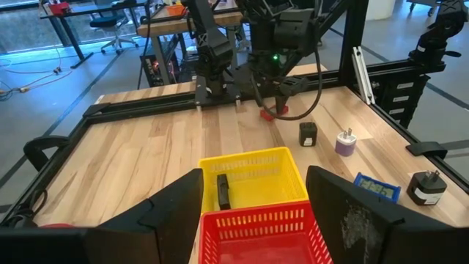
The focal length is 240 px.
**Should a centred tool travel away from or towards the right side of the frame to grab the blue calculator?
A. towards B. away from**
A.

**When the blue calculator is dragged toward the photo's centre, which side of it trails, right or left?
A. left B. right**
B.

